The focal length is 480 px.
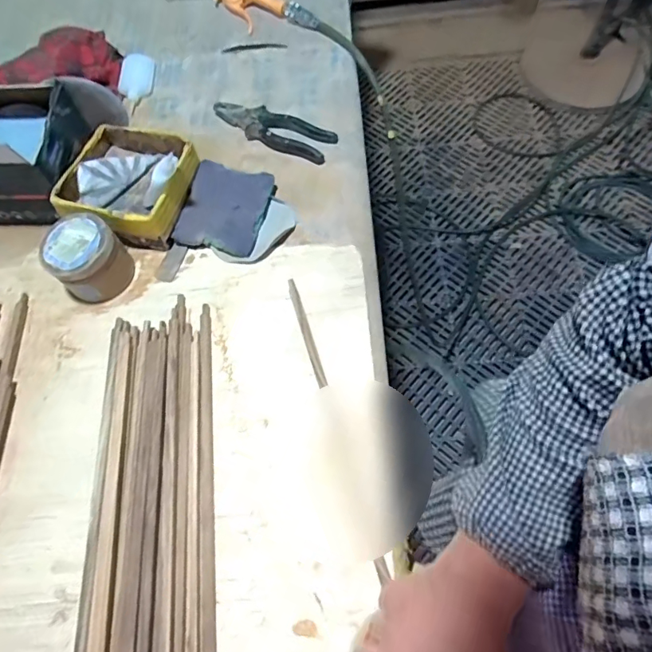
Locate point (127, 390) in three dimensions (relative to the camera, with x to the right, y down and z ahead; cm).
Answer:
(-21.6, 7.0, 52.5)

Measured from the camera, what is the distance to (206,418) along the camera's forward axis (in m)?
0.51

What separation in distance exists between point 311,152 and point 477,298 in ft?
2.66

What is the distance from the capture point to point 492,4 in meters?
1.56

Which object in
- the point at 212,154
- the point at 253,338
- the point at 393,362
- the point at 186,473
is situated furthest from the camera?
the point at 393,362

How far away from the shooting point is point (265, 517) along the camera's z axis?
47.2 centimetres

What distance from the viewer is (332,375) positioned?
526mm

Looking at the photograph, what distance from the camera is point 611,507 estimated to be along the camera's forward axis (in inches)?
8.38

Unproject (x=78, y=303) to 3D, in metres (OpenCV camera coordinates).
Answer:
(-0.301, -0.028, 0.588)

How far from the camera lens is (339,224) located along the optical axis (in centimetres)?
61.4

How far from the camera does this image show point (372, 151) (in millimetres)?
1520

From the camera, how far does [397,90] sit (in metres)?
1.55

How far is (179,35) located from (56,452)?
25.49 inches

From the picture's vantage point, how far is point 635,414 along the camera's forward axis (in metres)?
0.21

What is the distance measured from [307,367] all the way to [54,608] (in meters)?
0.33

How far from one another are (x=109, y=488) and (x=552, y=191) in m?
1.38

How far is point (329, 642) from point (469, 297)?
3.405 feet

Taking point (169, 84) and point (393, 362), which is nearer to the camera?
point (169, 84)

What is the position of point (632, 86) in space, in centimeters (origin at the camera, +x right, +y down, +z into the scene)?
(92.9, -72.6, 146.5)

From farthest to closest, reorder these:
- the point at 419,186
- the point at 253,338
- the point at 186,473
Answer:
the point at 419,186 → the point at 253,338 → the point at 186,473

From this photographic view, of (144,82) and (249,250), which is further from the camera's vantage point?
(144,82)

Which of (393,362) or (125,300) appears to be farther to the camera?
(393,362)

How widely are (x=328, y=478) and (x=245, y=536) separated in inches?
3.82
